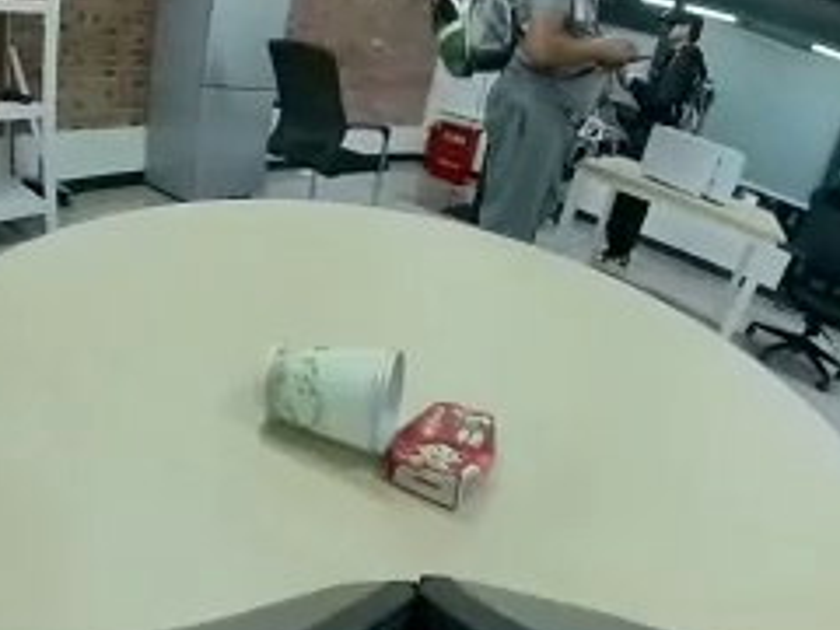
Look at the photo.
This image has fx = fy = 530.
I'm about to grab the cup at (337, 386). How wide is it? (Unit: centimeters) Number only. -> 6.4
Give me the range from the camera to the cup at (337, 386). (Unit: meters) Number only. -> 0.346
